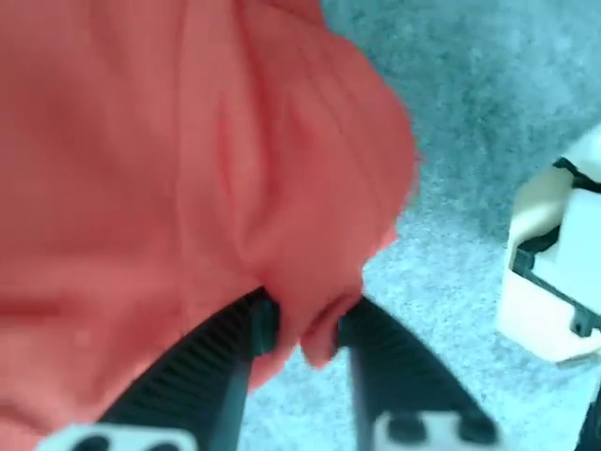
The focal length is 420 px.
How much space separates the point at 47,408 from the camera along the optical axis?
0.145 m

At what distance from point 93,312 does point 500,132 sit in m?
0.165

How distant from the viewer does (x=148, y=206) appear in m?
0.135

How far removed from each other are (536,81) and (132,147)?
152 mm

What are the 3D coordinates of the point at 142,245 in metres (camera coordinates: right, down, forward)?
(-0.051, 0.006, 0.139)

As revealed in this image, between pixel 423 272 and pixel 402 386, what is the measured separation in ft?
0.338

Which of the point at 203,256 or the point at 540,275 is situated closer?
the point at 203,256

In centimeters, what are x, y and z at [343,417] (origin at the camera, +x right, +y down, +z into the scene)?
(2.1, 9.1, 20.3)

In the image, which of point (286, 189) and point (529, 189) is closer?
point (286, 189)

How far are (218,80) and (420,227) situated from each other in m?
0.099

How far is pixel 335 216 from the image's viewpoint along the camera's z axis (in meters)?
0.138

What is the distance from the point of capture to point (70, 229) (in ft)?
0.429

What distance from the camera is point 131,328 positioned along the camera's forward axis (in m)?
0.146

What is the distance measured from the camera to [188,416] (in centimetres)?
8.2

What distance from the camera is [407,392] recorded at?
0.085 meters

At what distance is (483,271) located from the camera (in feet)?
0.628

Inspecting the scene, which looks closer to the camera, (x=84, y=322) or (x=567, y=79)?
(x=84, y=322)

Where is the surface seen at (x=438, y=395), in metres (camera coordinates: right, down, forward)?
(0.028, 0.033, 0.084)

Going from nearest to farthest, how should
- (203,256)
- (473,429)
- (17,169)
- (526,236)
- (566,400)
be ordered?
(473,429)
(17,169)
(203,256)
(526,236)
(566,400)

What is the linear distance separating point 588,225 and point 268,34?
0.440 ft

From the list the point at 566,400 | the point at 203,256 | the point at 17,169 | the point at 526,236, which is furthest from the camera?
the point at 566,400

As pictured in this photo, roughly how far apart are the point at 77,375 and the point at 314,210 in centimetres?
9.8

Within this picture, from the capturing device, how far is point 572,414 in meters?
0.263
